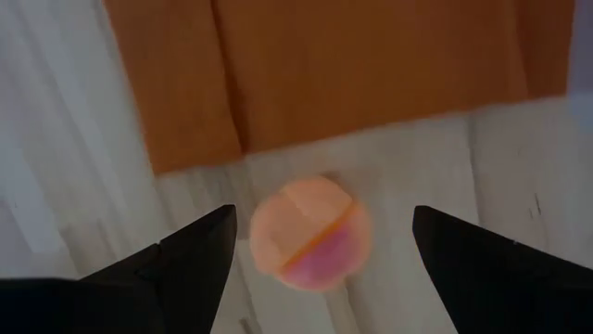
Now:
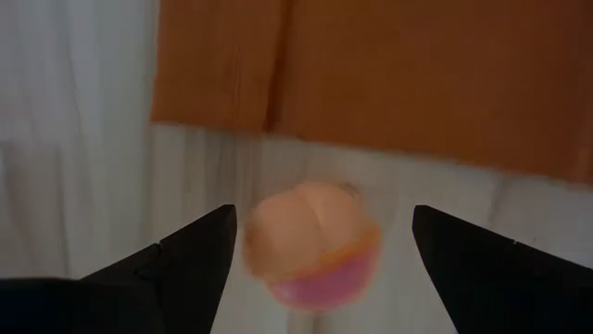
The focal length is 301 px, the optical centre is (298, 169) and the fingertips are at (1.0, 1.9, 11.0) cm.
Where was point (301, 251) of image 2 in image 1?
[296, 237]
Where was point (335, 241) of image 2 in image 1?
[321, 223]
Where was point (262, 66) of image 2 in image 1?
[221, 102]
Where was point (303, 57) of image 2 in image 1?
[250, 81]
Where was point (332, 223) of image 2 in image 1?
[312, 209]
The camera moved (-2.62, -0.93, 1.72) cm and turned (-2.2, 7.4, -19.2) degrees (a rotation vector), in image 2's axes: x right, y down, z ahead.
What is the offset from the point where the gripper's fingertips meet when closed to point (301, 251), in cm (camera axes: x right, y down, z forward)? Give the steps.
In image 1: (296, 237)
Lens distortion: small
Without the rotation = (296, 237) rotated by (2.2, -7.4, 19.2) degrees = (237, 215)
Parallax in x = 237 - 301 = -64 px
Pixels from centre = 237 - 298 = -61 px
Depth = (focal length * move right - pixels from centre * move ahead) / parallax = (301 * (-2.62) - (-61) * 1.72) / (-64) = (-788.62 - (-104.92)) / (-64) = -683.7 / (-64) = 10.7 cm
Right of the camera = (x - centre x) * depth / focal length = (301 - 298) * 10.7 / 301 = 0.1 cm
Down from the camera = (y - centre y) * depth / focal length = (251 - 169) * 10.7 / 301 = 2.9 cm
Offset = (right, down, depth) - fingertips = (0.1, 2.9, 10.7) - (1.0, 1.9, 11.0) = (-0.9, 1.0, -0.3) cm
Between the fingers? yes
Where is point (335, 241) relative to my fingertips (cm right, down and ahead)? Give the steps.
In image 1: (321, 223)
Lens distortion: small
Without the rotation = (321, 223) rotated by (2.2, -7.4, 19.2) degrees = (266, 210)
Parallax in x = 266 - 335 = -69 px
Pixels from centre = 266 - 298 = -32 px
Depth = (focal length * move right - pixels from centre * move ahead) / parallax = (301 * (-2.62) - (-32) * 1.72) / (-69) = (-788.62 - (-55.04)) / (-69) = -733.58 / (-69) = 10.6 cm
Right of the camera = (x - centre x) * depth / focal length = (335 - 298) * 10.6 / 301 = 1.3 cm
Down from the camera = (y - centre y) * depth / focal length = (241 - 169) * 10.6 / 301 = 2.5 cm
Offset = (right, down, depth) - fingertips = (1.3, 2.5, 10.6) - (1.0, 1.9, 11.0) = (0.3, 0.6, -0.4) cm
Between the fingers? yes
